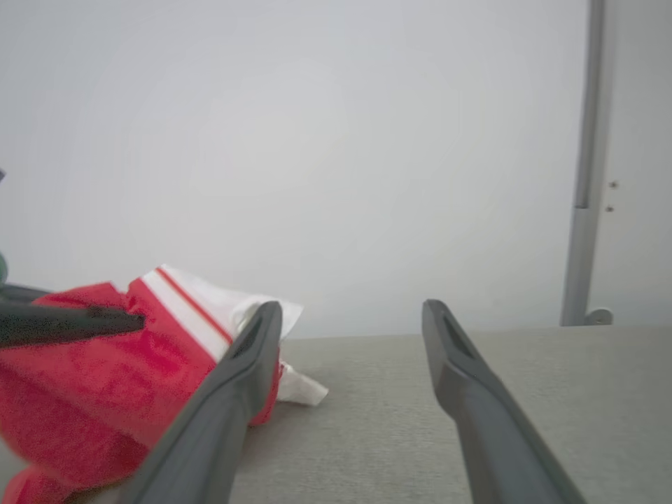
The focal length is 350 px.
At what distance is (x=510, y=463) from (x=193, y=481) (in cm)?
5.5

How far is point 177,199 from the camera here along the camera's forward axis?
598 mm

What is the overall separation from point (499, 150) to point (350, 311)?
36.2 cm

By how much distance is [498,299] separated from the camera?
59.1 cm

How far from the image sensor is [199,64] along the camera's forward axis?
52.7 cm

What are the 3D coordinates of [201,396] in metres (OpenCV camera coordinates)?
(-0.028, 0.031, 0.073)

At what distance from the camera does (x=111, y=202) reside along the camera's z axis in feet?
2.007

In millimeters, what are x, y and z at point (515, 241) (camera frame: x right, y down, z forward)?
(295, -18, 557)

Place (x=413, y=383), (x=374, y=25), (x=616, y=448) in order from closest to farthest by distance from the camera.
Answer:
(x=616, y=448) → (x=413, y=383) → (x=374, y=25)

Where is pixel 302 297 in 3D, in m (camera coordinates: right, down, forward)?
(-0.060, 0.082, 0.630)

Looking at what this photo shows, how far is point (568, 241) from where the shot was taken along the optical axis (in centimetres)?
54.7

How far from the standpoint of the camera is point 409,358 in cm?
38.8

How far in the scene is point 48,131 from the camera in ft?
1.899

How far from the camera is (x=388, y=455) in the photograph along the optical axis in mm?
275

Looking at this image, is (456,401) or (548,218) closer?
(456,401)

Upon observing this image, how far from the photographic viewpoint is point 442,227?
1.849 feet

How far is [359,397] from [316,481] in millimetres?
91

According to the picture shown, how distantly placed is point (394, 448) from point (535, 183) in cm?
44.8

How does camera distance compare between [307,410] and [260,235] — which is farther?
[260,235]

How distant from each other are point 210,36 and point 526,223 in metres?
0.570

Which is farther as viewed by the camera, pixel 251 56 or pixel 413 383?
pixel 251 56

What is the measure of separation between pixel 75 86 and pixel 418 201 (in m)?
0.585

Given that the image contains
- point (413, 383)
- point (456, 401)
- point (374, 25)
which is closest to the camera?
point (456, 401)
